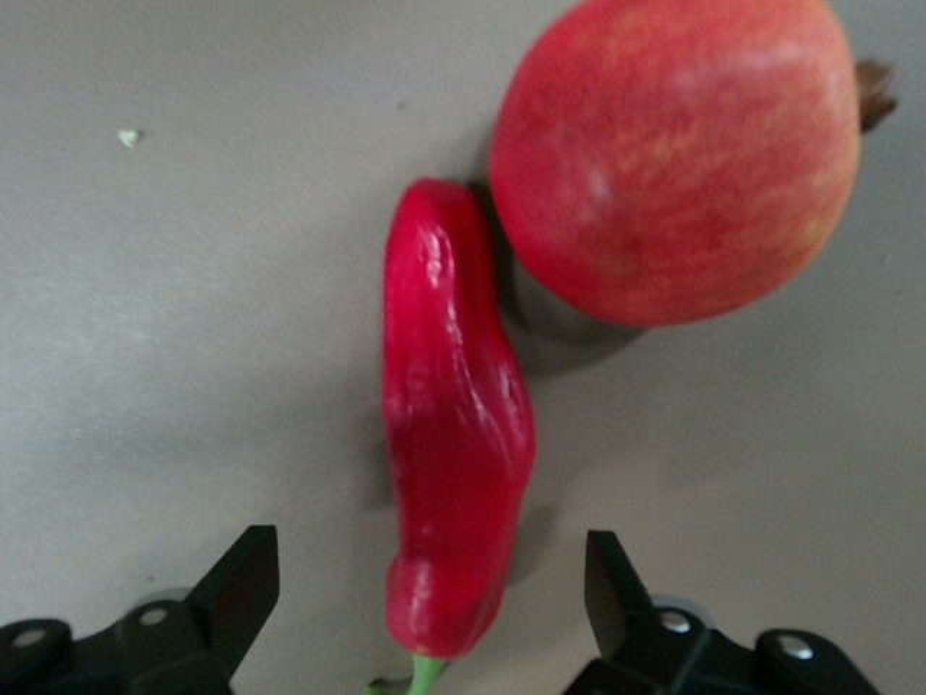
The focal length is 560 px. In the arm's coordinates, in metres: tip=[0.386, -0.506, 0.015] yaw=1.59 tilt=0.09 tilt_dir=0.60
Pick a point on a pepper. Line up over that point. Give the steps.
Pepper: at (457, 416)
Spot straight below the gripper: (432, 565)
Error right in the picture ≈ 0.008 m
Error up in the picture ≈ 0.048 m
Picture right, in the arm's axes = (cos(yaw), sin(yaw)) = (cos(1.59), sin(1.59)) = (-0.019, 1.000)
Picture up, in the arm's axes = (-sin(yaw), cos(yaw)) = (-1.000, -0.019)
Move = error right · picture right + error up · picture up = 0.008 · (-0.019, 1.000) + 0.048 · (-1.000, -0.019) = (-0.048, 0.007) m
Goal = tip + move = (0.386, -0.506) + (-0.048, 0.007) = (0.338, -0.499) m
Distance to move = √((-0.048)² + 0.007²) = 0.049 m
Lined up already (within 0.02 m)? 0.049 ≥ 0.02, so no
